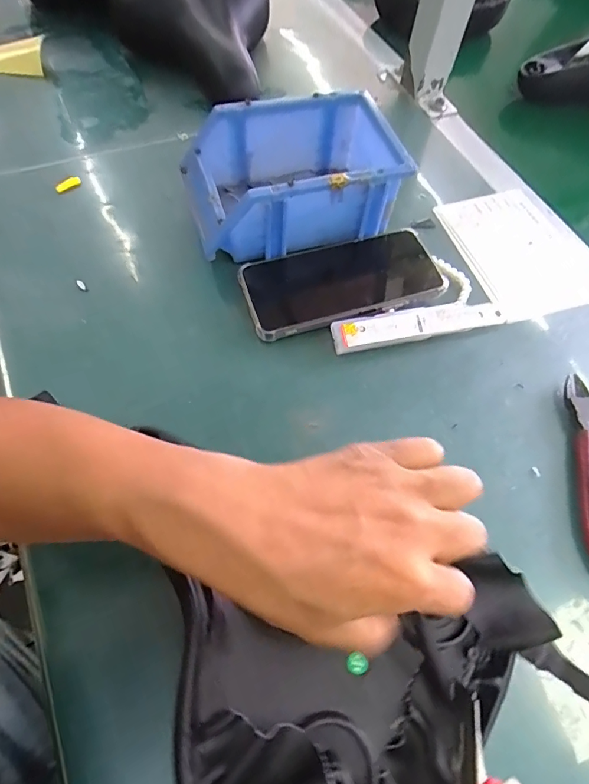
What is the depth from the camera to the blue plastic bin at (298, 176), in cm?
40.8
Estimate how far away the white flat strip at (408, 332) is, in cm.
37.5
